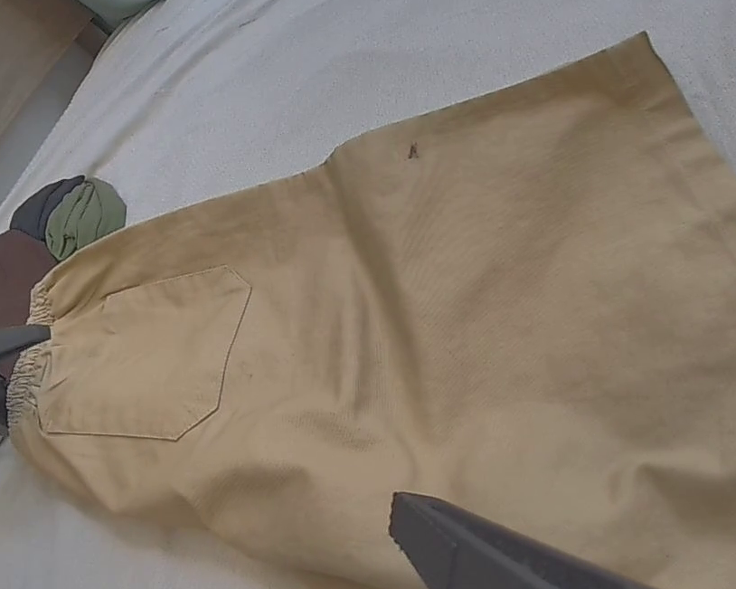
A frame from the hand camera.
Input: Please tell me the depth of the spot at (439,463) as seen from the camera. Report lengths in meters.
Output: 0.199 meters
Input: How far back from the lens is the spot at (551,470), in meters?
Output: 0.180 meters
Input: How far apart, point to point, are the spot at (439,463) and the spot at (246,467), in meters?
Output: 0.081 meters
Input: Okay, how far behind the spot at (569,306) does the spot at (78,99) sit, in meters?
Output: 0.673 meters
